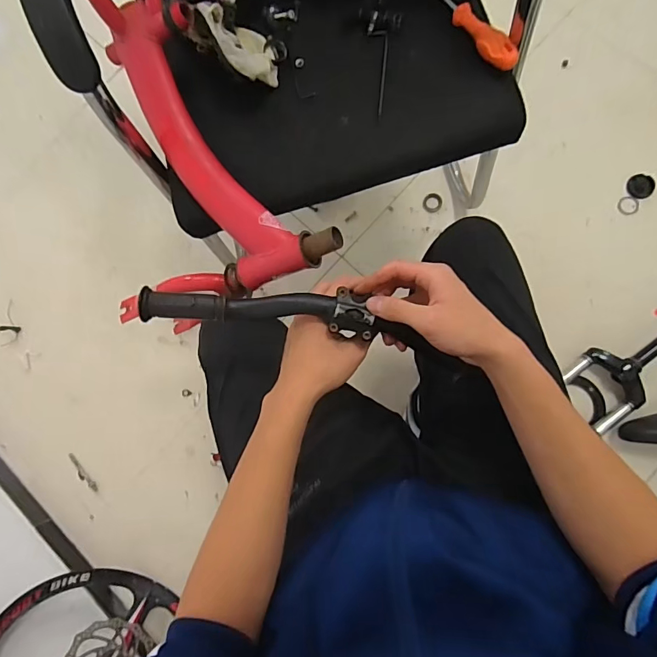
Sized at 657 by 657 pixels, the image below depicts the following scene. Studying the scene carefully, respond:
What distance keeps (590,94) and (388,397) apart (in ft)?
2.740

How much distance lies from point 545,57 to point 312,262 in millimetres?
896

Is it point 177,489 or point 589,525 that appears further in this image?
point 177,489

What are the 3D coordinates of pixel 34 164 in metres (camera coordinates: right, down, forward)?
(-0.776, -0.432, 1.131)

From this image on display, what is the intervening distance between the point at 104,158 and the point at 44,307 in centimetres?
40.8

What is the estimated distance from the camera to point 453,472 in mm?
458

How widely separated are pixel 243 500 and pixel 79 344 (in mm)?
902

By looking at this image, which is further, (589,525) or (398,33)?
(398,33)

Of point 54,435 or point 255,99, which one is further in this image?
point 54,435

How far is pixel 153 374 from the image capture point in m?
1.046

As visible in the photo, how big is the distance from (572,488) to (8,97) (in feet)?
5.195

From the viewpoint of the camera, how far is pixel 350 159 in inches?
22.66

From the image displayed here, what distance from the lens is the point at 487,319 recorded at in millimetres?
374

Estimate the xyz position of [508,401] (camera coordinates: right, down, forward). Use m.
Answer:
(0.157, 0.064, 0.376)

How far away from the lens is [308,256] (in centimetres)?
52.8

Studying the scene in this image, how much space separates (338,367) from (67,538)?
95.6 cm

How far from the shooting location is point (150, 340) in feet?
3.474

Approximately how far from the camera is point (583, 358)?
35.60 inches

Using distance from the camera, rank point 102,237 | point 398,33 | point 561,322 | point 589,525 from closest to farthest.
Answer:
point 589,525, point 398,33, point 561,322, point 102,237

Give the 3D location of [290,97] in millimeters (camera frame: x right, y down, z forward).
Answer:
(-51, -317, 587)

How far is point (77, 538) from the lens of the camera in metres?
0.990

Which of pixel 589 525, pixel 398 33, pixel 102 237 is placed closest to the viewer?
pixel 589 525

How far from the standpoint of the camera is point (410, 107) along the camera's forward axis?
55.7 centimetres
